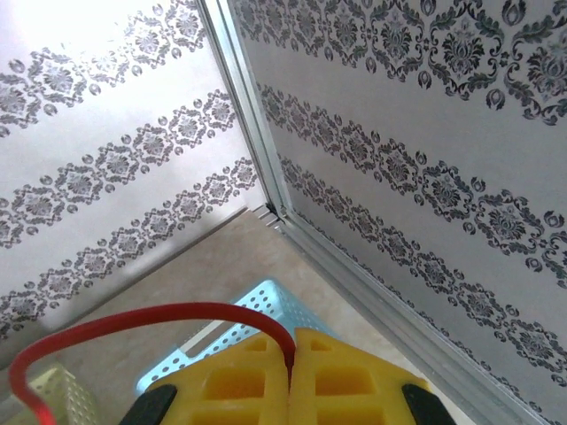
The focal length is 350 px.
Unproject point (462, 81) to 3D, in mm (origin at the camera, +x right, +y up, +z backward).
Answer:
(130, 98, -251)

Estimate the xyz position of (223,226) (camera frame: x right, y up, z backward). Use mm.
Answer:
(-117, -19, -679)

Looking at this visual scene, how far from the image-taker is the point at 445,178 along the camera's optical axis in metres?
0.319

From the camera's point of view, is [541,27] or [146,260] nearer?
[541,27]

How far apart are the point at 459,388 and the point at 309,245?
1.010 feet

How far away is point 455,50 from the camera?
0.242 metres

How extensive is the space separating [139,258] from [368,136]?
0.453 m

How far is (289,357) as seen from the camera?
2.94 inches

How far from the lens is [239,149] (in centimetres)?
62.2

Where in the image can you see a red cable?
[178,310]

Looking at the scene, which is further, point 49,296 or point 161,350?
point 49,296

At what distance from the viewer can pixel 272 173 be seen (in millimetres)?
660

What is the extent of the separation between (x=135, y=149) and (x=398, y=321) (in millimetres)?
467

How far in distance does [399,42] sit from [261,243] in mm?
412

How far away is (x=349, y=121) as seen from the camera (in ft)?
1.286

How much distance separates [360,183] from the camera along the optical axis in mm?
450

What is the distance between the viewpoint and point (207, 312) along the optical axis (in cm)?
7.8

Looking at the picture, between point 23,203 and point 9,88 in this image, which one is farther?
point 23,203
